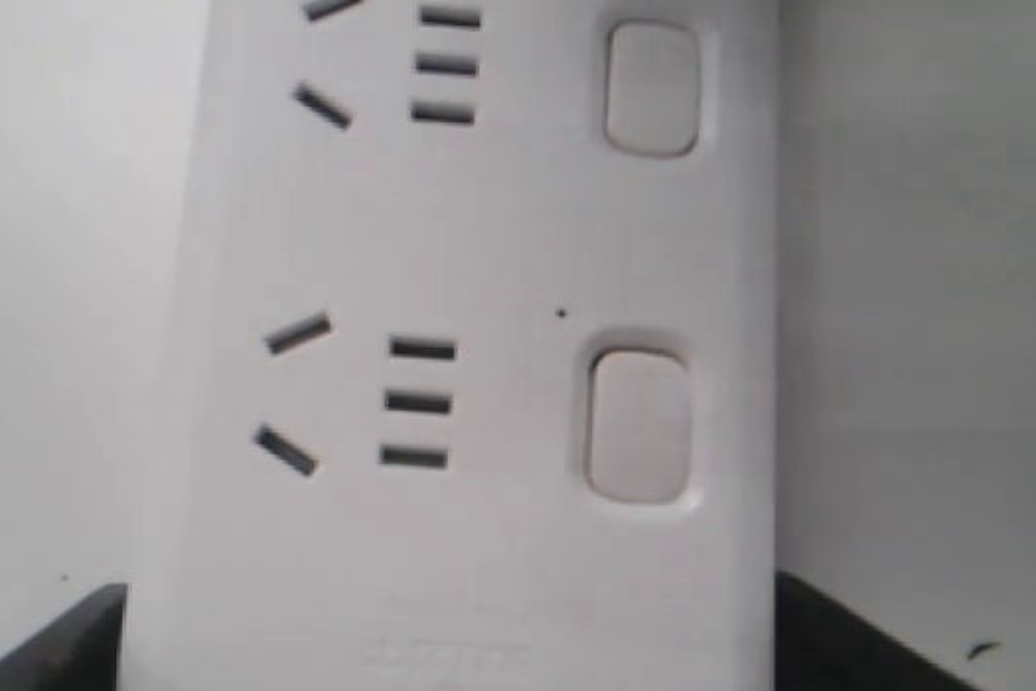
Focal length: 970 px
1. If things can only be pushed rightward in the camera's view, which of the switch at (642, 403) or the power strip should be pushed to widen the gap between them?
The switch.
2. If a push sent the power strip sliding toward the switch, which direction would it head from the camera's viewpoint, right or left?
Right.
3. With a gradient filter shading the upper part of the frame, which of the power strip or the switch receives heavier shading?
The switch.
